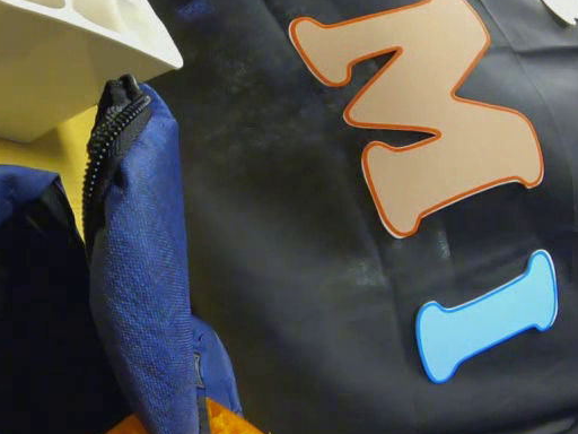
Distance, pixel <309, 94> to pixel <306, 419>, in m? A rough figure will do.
It's about 0.59 m.
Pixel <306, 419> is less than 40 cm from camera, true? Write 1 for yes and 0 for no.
0
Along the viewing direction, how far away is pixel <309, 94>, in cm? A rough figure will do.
The depth is 48 cm.
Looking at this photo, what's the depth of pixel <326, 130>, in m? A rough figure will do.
The camera is 0.48 m from pixel <326, 130>.
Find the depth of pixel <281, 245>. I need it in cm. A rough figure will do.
Somewhere near 51 cm.
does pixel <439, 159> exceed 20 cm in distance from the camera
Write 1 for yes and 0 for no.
1
